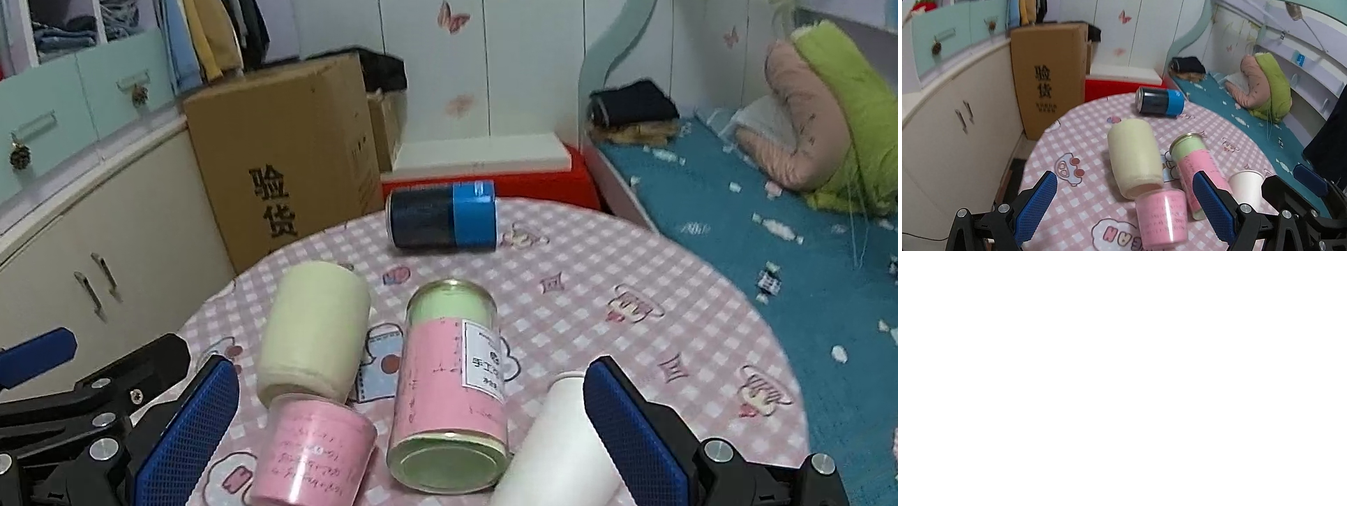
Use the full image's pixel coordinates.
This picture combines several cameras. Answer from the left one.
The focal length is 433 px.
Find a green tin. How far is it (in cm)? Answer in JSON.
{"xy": [455, 394], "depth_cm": 21.9}
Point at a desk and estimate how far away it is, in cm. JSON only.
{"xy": [653, 288], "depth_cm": 35.5}
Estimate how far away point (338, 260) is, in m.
0.47
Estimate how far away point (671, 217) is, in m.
0.95
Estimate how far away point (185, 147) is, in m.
1.08
